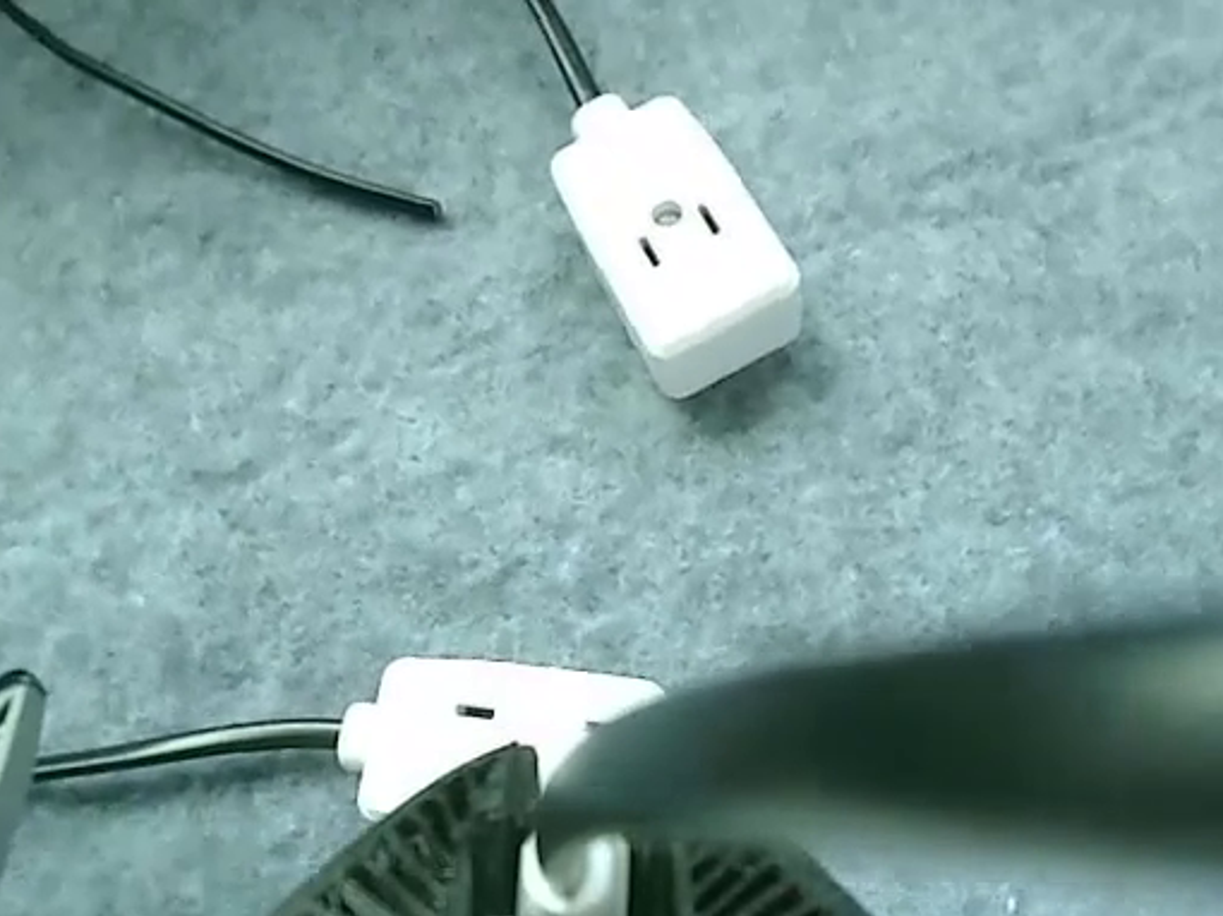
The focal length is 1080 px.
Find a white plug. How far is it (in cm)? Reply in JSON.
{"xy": [703, 281], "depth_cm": 18.6}
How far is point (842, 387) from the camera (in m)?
0.200
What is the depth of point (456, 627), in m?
0.198
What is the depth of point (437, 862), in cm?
10.6
